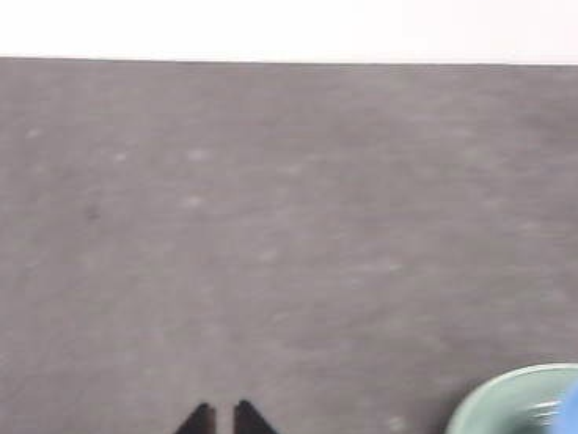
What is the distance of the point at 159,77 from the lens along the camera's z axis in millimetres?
707

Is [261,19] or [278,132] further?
[261,19]

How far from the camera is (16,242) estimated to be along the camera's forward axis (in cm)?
45.9

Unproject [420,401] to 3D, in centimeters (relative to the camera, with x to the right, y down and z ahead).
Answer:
(7.3, 10.3, 40.1)

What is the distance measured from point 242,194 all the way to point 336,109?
19.6 centimetres

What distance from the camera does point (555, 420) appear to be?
1.078 feet

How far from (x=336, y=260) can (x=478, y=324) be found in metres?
0.101

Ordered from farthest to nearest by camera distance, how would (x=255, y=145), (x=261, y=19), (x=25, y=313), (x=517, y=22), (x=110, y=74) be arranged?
1. (x=517, y=22)
2. (x=261, y=19)
3. (x=110, y=74)
4. (x=255, y=145)
5. (x=25, y=313)

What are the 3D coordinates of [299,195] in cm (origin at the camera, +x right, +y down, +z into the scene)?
(0.8, -1.7, 56.5)

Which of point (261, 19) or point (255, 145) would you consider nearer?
point (255, 145)

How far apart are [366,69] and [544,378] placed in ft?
1.524

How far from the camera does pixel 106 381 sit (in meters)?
0.374

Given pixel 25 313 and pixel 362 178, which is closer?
pixel 25 313

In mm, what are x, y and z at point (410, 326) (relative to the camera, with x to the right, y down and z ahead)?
(76, 69, 454)

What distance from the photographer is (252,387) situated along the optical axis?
388 millimetres

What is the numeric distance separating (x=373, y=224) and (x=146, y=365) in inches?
8.90

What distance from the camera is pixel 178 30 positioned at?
727mm

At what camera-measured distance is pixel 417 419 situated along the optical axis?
389 millimetres

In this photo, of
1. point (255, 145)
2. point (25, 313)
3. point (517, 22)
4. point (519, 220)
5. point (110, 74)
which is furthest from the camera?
point (517, 22)

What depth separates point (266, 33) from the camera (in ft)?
2.491

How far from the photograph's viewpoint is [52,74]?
2.224 feet

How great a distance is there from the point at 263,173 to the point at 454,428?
0.921 ft

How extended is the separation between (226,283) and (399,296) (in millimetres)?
115
